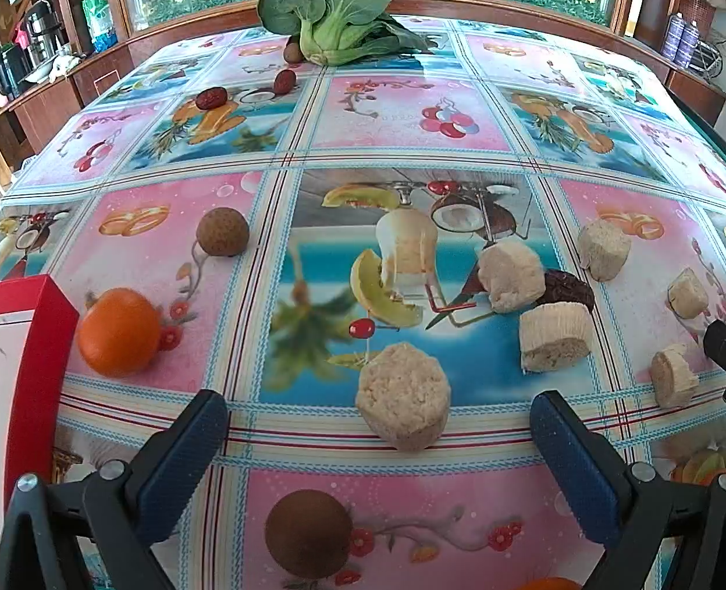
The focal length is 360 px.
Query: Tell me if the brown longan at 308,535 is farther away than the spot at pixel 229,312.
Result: Nope.
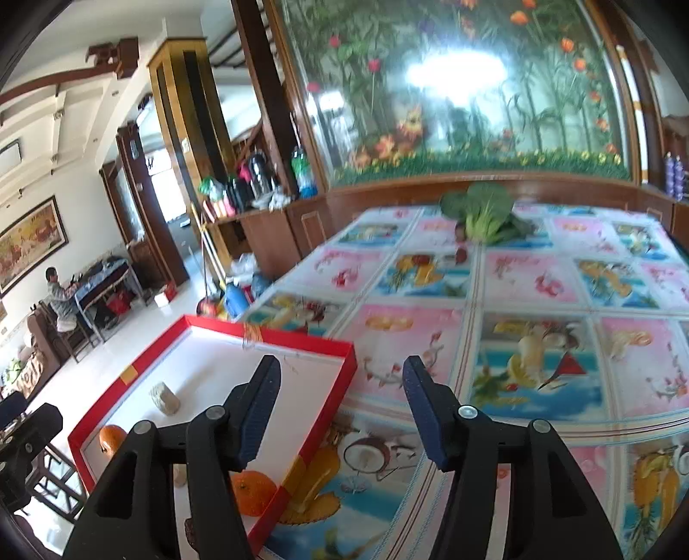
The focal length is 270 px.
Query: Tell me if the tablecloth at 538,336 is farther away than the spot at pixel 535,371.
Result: Yep.
